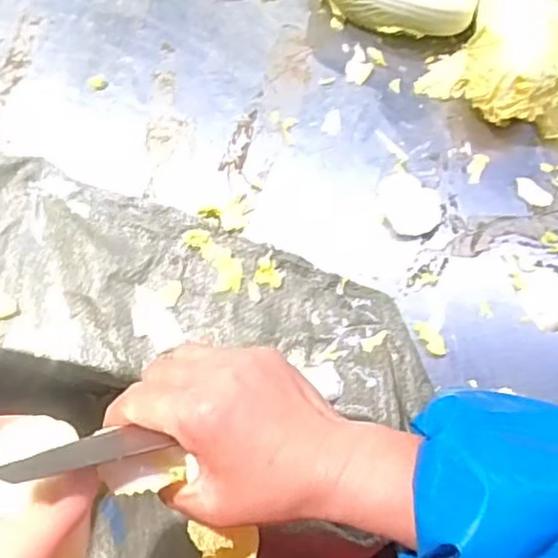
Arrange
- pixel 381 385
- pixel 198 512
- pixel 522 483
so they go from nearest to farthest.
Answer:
pixel 522 483 → pixel 198 512 → pixel 381 385

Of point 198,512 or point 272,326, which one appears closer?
point 198,512

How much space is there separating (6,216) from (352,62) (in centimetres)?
32.0

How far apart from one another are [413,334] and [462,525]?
0.252 m

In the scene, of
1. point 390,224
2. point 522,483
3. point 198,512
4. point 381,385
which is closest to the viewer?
point 522,483

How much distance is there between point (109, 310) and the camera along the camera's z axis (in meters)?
0.511

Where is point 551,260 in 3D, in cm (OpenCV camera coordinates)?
(21.6, -1.4, 56.1)

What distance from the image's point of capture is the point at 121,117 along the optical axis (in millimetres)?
567

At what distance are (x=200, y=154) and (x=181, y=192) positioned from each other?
0.039m

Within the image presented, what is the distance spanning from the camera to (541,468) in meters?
0.310

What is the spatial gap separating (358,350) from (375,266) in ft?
0.243

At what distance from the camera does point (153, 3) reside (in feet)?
1.977

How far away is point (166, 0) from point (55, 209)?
21.8 centimetres

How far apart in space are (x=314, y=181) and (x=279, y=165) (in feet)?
0.105

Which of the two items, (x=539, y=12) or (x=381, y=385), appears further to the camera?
(x=539, y=12)

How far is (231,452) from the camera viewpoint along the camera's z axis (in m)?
0.323

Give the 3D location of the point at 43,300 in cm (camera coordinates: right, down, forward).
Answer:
(-18.0, 1.7, 51.0)

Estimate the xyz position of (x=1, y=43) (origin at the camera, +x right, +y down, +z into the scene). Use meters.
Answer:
(-0.238, -0.202, 0.571)

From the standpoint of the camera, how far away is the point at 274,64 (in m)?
0.598

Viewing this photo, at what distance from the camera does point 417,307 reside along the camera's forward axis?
0.542 meters

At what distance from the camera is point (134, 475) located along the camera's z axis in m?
0.333

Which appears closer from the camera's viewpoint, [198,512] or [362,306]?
[198,512]

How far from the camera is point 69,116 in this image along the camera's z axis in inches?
22.09
